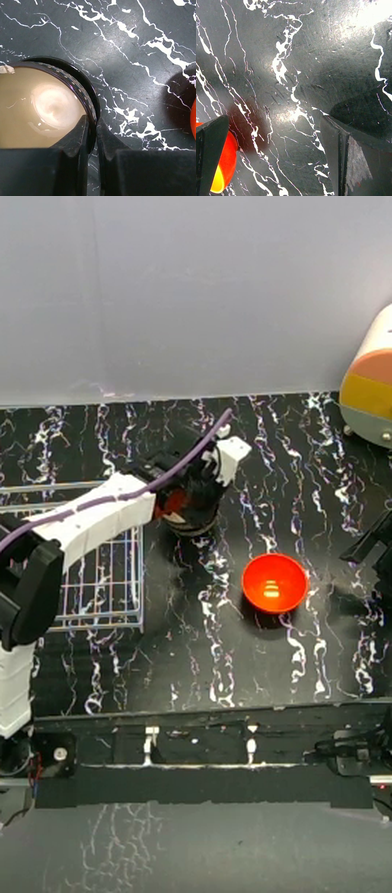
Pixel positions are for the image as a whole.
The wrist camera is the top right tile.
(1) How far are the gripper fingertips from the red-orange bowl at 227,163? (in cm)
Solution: About 11.6 cm
